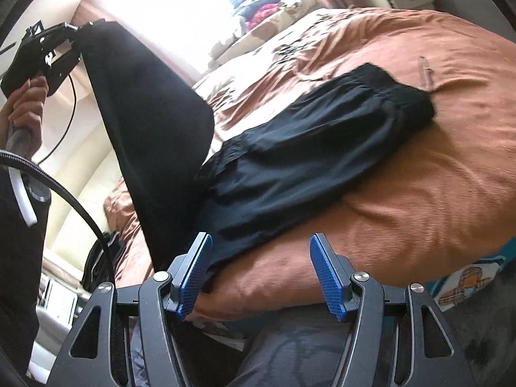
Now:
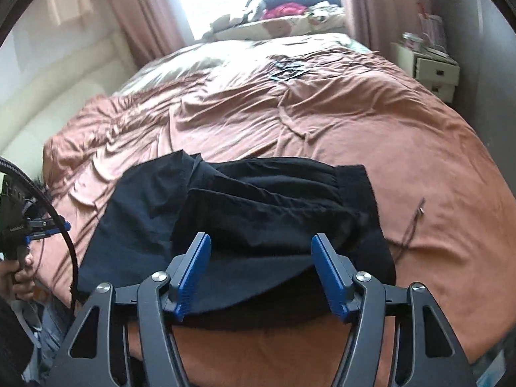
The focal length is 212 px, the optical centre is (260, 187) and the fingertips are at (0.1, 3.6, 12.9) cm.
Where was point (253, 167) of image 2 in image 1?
[295, 108]
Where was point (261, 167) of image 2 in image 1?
[301, 104]
